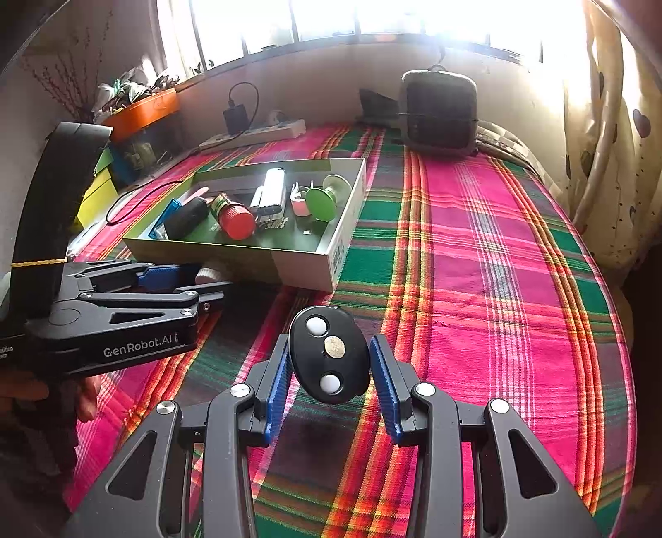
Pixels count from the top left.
Figure out the depth difference between the plaid cloth near x=476, y=257 and the closer spot at pixel x=281, y=453
(in centimetres) Format: JSON
=> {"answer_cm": 7.4}
Depth to the spot at pixel x=287, y=243, please. (in centimetres) Format: JSON
=> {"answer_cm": 21.4}
